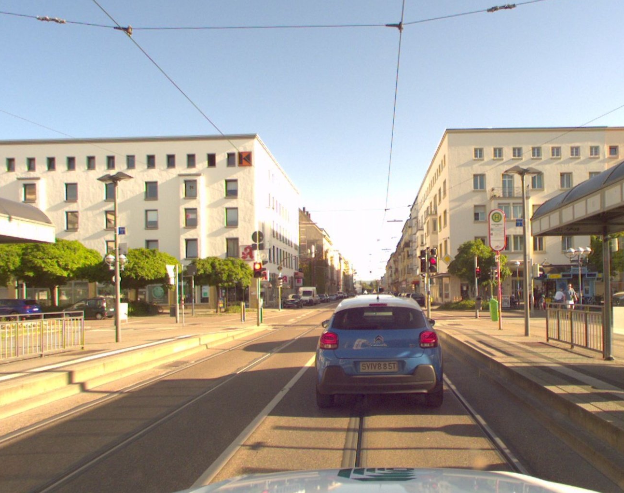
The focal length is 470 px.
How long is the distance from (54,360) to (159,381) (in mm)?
2585

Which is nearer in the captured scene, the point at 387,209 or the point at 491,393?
the point at 491,393

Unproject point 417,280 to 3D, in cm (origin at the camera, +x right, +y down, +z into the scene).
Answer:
(1828, 588, 7801)

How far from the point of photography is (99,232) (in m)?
52.0

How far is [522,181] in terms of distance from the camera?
12584 millimetres

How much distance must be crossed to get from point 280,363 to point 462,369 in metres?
3.91

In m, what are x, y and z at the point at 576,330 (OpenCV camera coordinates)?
(5.51, 1.70, 8.98)

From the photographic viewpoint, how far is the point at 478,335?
11.7 m

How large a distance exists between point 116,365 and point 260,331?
1015 cm

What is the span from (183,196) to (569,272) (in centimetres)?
3772

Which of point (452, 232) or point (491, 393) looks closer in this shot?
point (491, 393)

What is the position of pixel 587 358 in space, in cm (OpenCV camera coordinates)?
(485, 193, 754)

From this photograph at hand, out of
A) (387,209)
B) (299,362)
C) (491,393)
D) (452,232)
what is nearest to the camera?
(491,393)

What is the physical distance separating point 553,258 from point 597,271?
1076cm

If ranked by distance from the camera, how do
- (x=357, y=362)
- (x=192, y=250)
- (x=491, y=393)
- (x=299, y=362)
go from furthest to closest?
1. (x=192, y=250)
2. (x=299, y=362)
3. (x=491, y=393)
4. (x=357, y=362)

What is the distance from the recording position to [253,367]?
1001 cm

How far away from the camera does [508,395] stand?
19.8 feet

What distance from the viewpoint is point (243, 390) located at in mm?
7415

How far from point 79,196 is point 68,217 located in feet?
10.0

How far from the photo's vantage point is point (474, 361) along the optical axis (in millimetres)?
8634

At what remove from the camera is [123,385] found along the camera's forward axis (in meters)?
8.50

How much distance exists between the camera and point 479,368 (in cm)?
801

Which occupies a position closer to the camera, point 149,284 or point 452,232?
point 149,284
